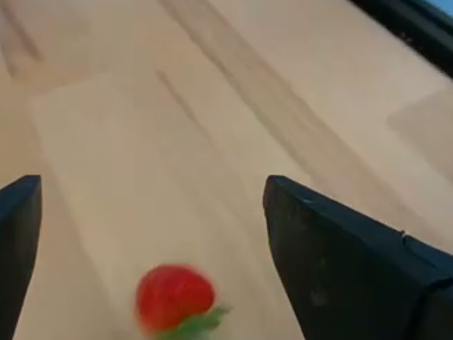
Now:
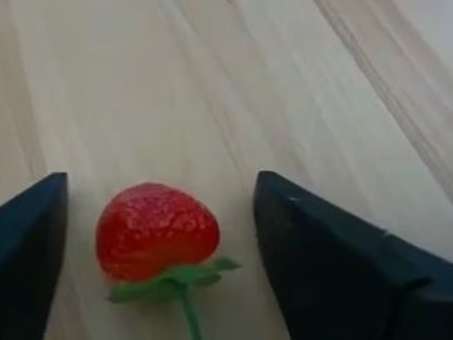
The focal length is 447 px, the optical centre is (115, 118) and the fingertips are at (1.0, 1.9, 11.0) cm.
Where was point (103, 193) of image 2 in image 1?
[133, 274]
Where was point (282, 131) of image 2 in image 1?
[247, 208]
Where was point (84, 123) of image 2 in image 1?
[110, 223]
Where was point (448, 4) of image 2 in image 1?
[342, 95]
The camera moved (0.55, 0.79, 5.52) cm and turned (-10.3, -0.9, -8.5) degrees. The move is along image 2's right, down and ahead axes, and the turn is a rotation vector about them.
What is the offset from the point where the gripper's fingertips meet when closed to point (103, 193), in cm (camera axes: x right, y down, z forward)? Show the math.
Match in image 1: (133, 274)
Lens distortion: small
Without the rotation = (133, 274) rotated by (10.3, 0.9, 8.5) degrees = (123, 190)
Shift in x = 123 - 103 = 20 px
Pixels from centre = 123 - 115 = 8 px
Depth = (focal length × move right - pixels from centre × move ahead) / shift = (447 × 0.55 - 8 × 5.52) / 20 = (245.85 - 44.16) / 20 = 201.69 / 20 = 10.1 cm
Right of the camera = (x - centre x) × depth / focal length = (103 - 115) × 10.1 / 447 = -0.3 cm
Down from the camera = (y - centre y) × depth / focal length = (193 - 118) × 10.1 / 447 = 1.7 cm
From the fingertips = (right, down, depth) - fingertips = (-0.3, 1.7, 10.1) - (1.0, 1.9, 11.0) = (-1.3, -0.2, -0.9) cm
Between the fingers? yes
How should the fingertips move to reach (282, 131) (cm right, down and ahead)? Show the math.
Match in image 1: (247, 208)
Lens distortion: small
Without the rotation = (247, 208) rotated by (10.3, 0.9, 8.5) degrees = (243, 146)
Shift in x = 243 - 282 = -39 px
Pixels from centre = 243 - 115 = 128 px
Depth = (focal length × move right - pixels from centre × move ahead) / shift = (447 × 0.55 - 128 × 5.52) / (-39) = (245.85 - 706.56) / (-39) = -460.71 / (-39) = 11.8 cm
Right of the camera = (x - centre x) × depth / focal length = (282 - 115) × 11.8 / 447 = 4.4 cm
Down from the camera = (y - centre y) × depth / focal length = (131 - 118) × 11.8 / 447 = 0.3 cm
From the fingertips = (right, down, depth) - fingertips = (4.4, 0.3, 11.8) - (1.0, 1.9, 11.0) = (3.4, -1.6, 0.8) cm
Between the fingers? maybe
